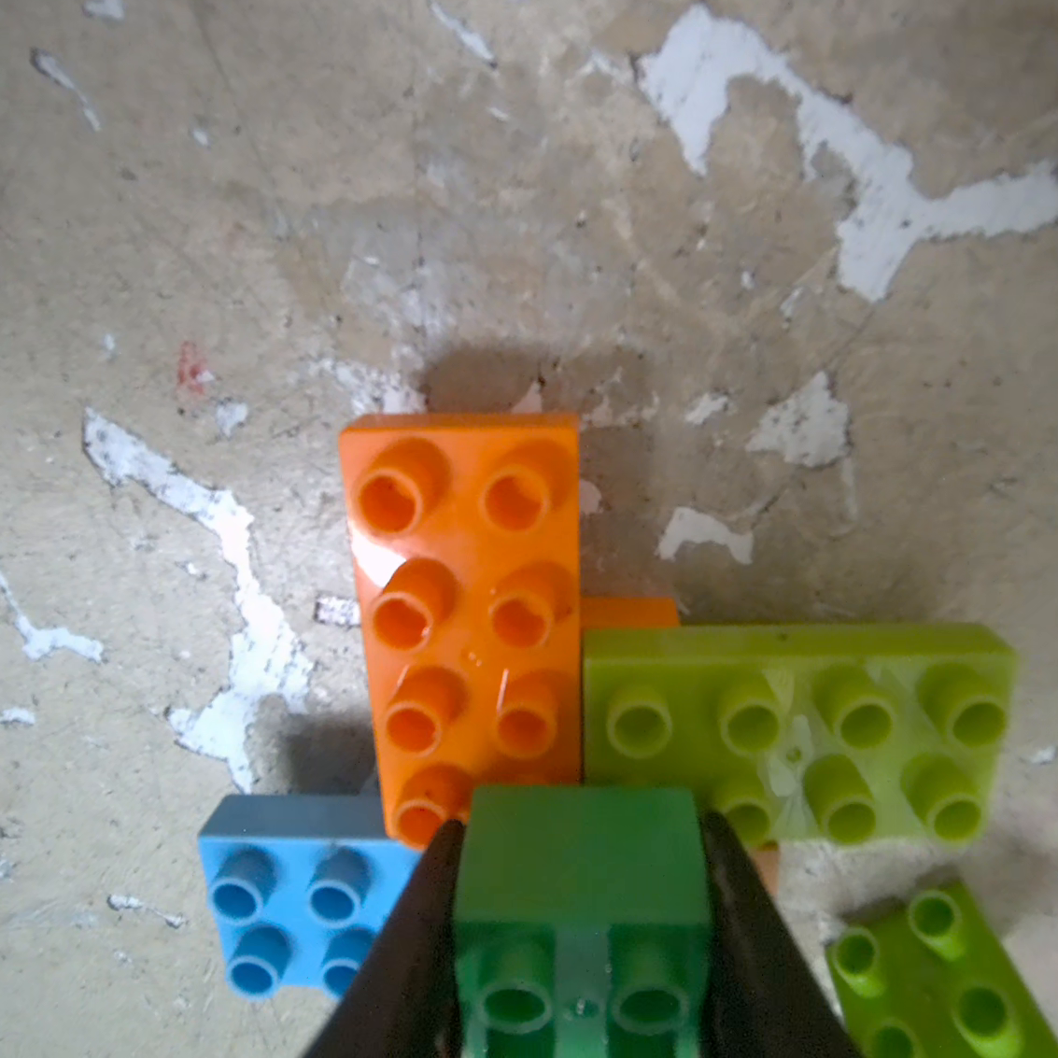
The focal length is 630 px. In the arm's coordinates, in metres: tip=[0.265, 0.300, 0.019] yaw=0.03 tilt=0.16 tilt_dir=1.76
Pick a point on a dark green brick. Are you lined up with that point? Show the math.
Dark green brick: pixel (583, 907)
Spot straight below the gripper: (577, 854)
Error right in the picture ~ 0.001 m
Error up in the picture ~ 0.008 m (measured parallel to the ground, though from here the point appears below the landing spot)
Picture right, in the arm's axes = (cos(yaw), sin(yaw)) = (cos(0.03), sin(0.03)) = (1.000, 0.030)
Picture up, in the arm's axes = (-sin(yaw), cos(yaw)) = (-0.030, 1.000)
Move = error right * picture right + error up * picture up = 0.001 * (1.000, 0.030) + 0.008 * (-0.030, 1.000) = (0.001, 0.008) m
New position = tip + move = (0.265, 0.300) + (0.001, 0.008) = (0.266, 0.308) m
Length of the move = sqrt(0.001**2 + 0.008**2) = 0.008 m
Lined up (within 0.02 m)? 0.008 < 0.02, so yes
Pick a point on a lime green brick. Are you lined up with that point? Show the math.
Lime green brick: pixel (797, 723)
Spot straight below the gripper: (577, 854)
Error right in the picture ~ 0.033 m
Error up in the picture ~ 0.019 m
Picture right, in the arm's axes = (cos(yaw), sin(yaw)) = (cos(0.03), sin(0.03)) = (1.000, 0.030)
Picture up, in the arm's axes = (-sin(yaw), cos(yaw)) = (-0.030, 1.000)
Move = error right * picture right + error up * picture up = 0.033 * (1.000, 0.030) + 0.019 * (-0.030, 1.000) = (0.032, 0.020) m
New position = tip + move = (0.265, 0.300) + (0.032, 0.020) = (0.297, 0.320) m
Length of the move = sqrt(0.032**2 + 0.020**2) = 0.038 m
Lined up (within 0.02 m)? 0.038 >= 0.02, so no
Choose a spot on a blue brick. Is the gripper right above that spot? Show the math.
Blue brick: pixel (293, 897)
Spot straight below the gripper: (577, 854)
Error right in the picture ~ -0.048 m
Error up in the picture ~ -0.017 m
Picture right, in the arm's axes = (cos(yaw), sin(yaw)) = (cos(0.03), sin(0.03)) = (1.000, 0.030)
Picture up, in the arm's axes = (-sin(yaw), cos(yaw)) = (-0.030, 1.000)
Move = error right * picture right + error up * picture up = -0.048 * (1.000, 0.030) + (-0.017) * (-0.030, 1.000) = (-0.047, -0.018) m
New position = tip + move = (0.265, 0.300) + (-0.047, -0.018) = (0.218, 0.282) m
Length of the move = sqrt((-0.047)**2 + (-0.018)**2) = 0.050 m
Lined up (within 0.02 m)? 0.050 >= 0.02, so no
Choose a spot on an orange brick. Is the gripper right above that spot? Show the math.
Orange brick: pixel (471, 617)
Spot straight below the gripper: (577, 854)
Error right in the picture ~ -0.015 m
Error up in the picture ~ 0.034 m
Picture right, in the arm's axes = (cos(yaw), sin(yaw)) = (cos(0.03), sin(0.03)) = (1.000, 0.030)
Picture up, in the arm's axes = (-sin(yaw), cos(yaw)) = (-0.030, 1.000)
Move = error right * picture right + error up * picture up = -0.015 * (1.000, 0.030) + 0.034 * (-0.030, 1.000) = (-0.016, 0.034) m
New position = tip + move = (0.265, 0.300) + (-0.016, 0.034) = (0.249, 0.334) m
Length of the move = sqrt((-0.016)**2 + 0.034**2) = 0.038 m
Lined up (within 0.02 m)? 0.038 >= 0.02, so no
